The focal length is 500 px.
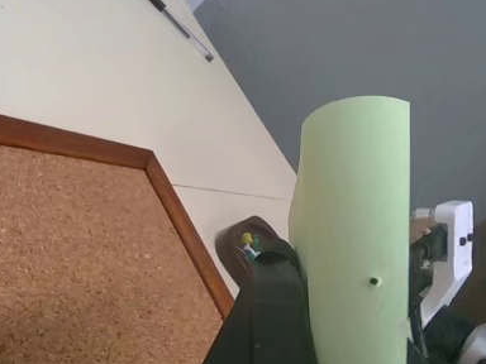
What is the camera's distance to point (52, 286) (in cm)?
20.1

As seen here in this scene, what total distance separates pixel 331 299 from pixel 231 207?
350mm

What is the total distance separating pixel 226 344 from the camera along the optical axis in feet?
0.23

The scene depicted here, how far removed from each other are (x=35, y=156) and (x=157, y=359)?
115mm

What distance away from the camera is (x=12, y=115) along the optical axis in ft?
0.89

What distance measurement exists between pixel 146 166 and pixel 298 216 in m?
0.25

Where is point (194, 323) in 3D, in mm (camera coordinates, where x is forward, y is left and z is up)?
(256, 25, -74)

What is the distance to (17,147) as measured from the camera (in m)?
0.24

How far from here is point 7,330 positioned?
0.563ft

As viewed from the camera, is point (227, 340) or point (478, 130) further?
point (478, 130)

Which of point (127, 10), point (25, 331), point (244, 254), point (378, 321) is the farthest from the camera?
point (127, 10)

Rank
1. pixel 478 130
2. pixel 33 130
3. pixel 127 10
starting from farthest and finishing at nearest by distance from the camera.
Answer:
pixel 478 130
pixel 127 10
pixel 33 130

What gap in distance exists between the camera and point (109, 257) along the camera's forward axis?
239 millimetres

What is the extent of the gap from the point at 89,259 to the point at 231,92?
0.44 m

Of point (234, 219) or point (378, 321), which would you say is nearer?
point (378, 321)

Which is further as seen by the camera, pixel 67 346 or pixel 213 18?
pixel 213 18

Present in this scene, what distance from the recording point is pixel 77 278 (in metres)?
0.21

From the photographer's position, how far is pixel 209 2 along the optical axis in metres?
0.84

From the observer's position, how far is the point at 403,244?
0.07 m

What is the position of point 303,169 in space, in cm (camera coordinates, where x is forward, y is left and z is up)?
(8.2, -1.0, 0.2)

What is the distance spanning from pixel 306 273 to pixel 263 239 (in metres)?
0.31

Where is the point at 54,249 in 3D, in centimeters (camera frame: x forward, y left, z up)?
(21.5, 8.1, -2.9)

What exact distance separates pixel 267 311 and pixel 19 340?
0.14 meters
